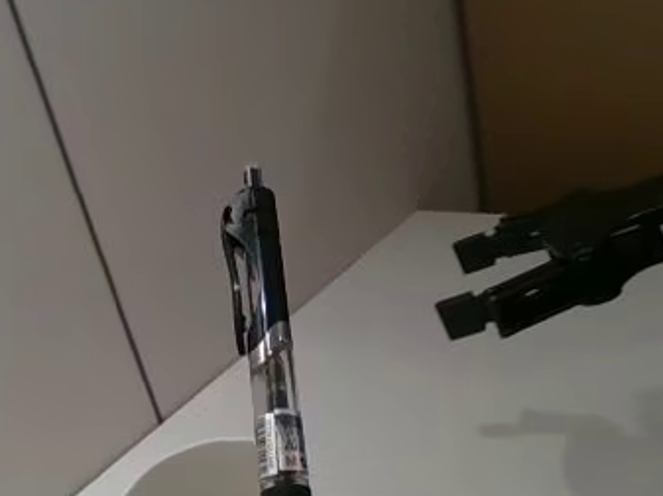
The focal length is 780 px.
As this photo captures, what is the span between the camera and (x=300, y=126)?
2.427 feet

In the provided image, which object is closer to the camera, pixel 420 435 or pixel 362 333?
pixel 420 435

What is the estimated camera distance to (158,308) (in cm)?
60.9

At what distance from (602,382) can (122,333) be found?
358 millimetres

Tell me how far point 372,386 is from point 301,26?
0.341m

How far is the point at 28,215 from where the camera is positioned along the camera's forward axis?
1.657ft

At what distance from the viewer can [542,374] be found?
59.9 cm

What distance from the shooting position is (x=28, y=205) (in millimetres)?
504

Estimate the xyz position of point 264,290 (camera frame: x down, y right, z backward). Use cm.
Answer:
(1.0, -1.6, -18.7)

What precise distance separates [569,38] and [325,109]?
0.291m

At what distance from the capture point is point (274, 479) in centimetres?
16.4

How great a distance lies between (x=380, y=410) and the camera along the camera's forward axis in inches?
22.89

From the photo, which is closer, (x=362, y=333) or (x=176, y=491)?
(x=176, y=491)

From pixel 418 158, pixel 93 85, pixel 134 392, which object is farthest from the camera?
pixel 418 158

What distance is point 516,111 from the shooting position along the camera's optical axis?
0.939m

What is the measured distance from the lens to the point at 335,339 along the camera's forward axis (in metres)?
0.686

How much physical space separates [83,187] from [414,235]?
1.390 ft

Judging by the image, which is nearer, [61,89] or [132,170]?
[61,89]

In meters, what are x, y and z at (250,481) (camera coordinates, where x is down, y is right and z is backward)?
(0.118, -0.041, -0.386)

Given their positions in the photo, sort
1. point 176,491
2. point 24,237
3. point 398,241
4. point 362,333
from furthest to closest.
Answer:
point 398,241, point 362,333, point 24,237, point 176,491

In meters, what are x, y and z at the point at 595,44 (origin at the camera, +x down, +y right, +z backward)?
(-0.214, 0.276, -0.853)

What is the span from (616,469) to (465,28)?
641 millimetres

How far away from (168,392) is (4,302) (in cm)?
17.4
